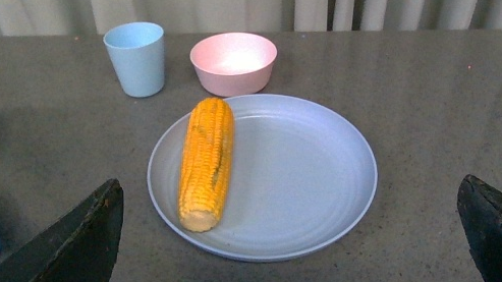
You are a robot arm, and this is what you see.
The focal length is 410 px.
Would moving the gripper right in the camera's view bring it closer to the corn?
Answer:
no
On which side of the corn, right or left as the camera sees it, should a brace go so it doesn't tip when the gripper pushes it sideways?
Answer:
left
